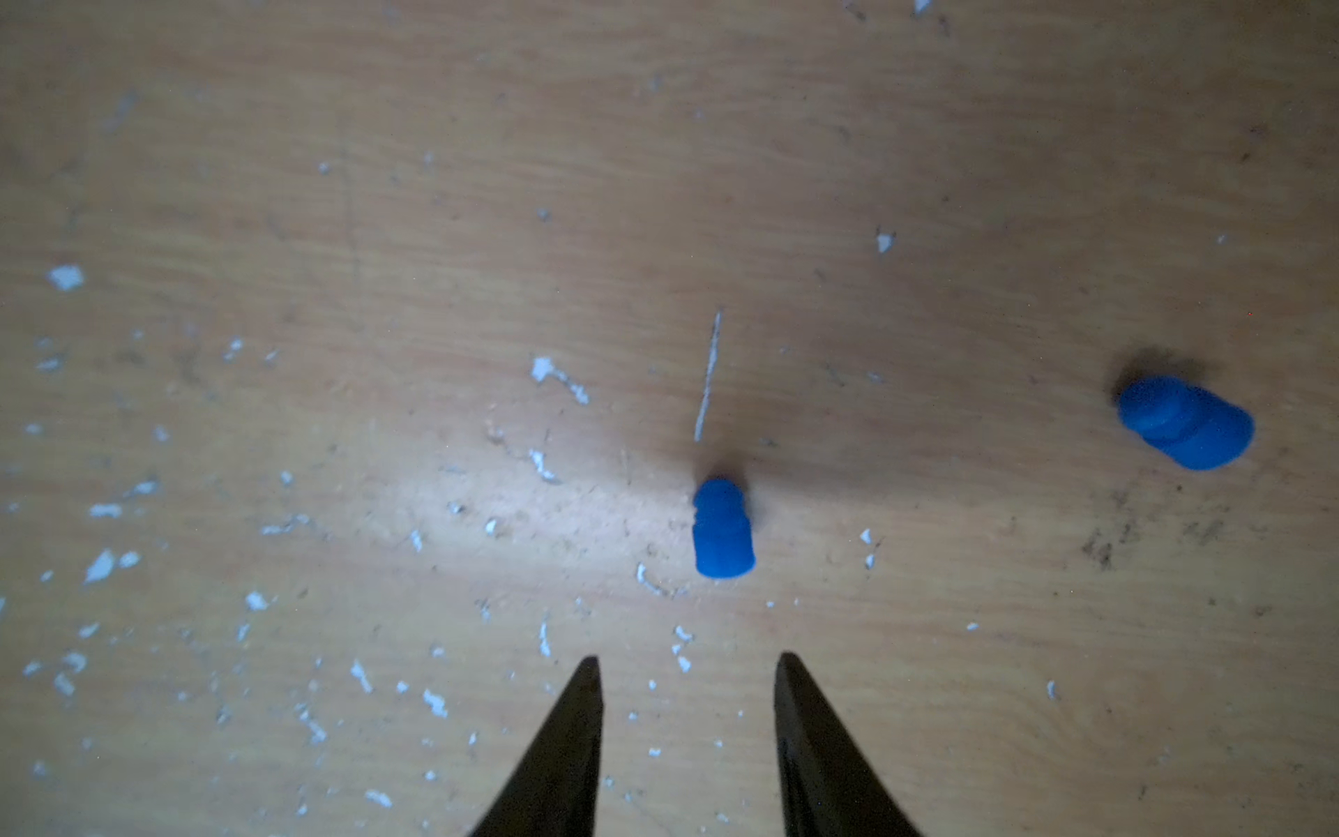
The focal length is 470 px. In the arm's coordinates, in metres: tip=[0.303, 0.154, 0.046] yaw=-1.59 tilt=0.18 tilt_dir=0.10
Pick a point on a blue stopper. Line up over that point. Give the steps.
Blue stopper: at (1183, 420)
Going straight down, the gripper lands at: (683, 568)
Gap right in the picture ≈ 0.109 m
Gap up in the picture ≈ 0.046 m
Picture right, in the arm's axes = (cos(yaw), sin(yaw)) = (cos(-1.59), sin(-1.59)) = (-0.019, -1.000)
Picture up, in the arm's axes = (-sin(yaw), cos(yaw)) = (1.000, -0.019)
Move = gap right × picture right + gap up × picture up = 0.109 × (-0.019, -1.000) + 0.046 × (1.000, -0.019) = (0.044, -0.110) m
Goal = tip + move = (0.303, 0.154) + (0.044, -0.110) = (0.347, 0.044) m
Length of the move = √(0.044² + (-0.110)²) = 0.118 m
Lined up before moving (within 0.02 m)? 0.118 ≥ 0.02, so no
